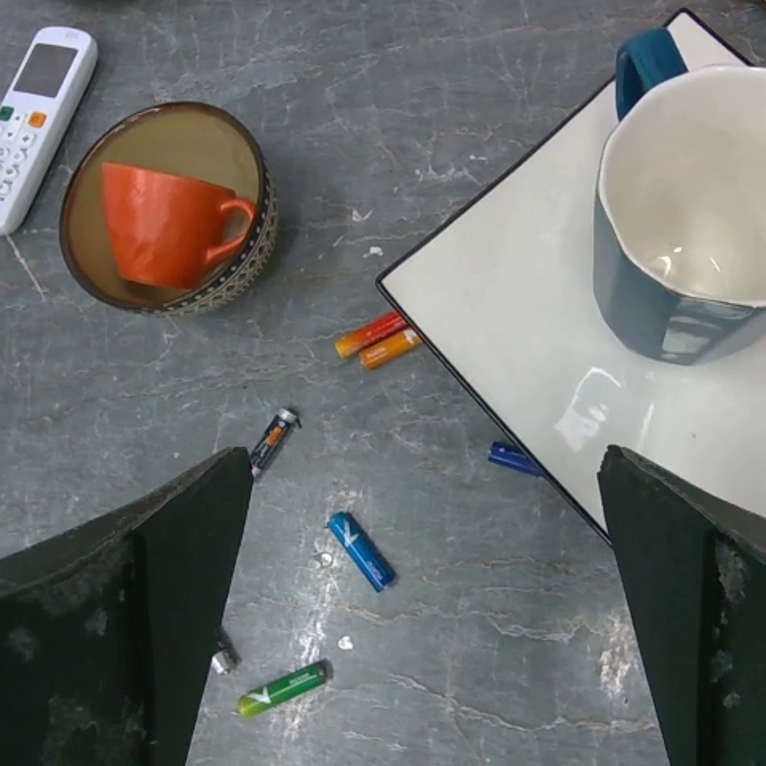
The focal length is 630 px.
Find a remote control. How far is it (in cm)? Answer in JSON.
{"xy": [3, 179], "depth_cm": 37.7}
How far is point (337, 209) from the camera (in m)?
0.353
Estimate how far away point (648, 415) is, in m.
0.287
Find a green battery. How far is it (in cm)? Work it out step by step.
Location: (311, 677)
Endpoints: (238, 709), (326, 670)
Apparent size = sqrt((326 - 238)**2 + (709 - 670)**2) = 96 px
Actual size ~ 4.6 cm
Depth = focal length * actual size / apparent size = 630 * 4.6 / 96 = 30.2 cm
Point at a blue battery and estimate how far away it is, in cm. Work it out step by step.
Location: (343, 525)
Endpoints: (335, 515), (387, 584)
Apparent size = sqrt((387 - 335)**2 + (584 - 515)**2) = 86 px
Actual size ~ 4.1 cm
Depth = focal length * actual size / apparent size = 630 * 4.1 / 86 = 30.0 cm
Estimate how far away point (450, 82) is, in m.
0.358
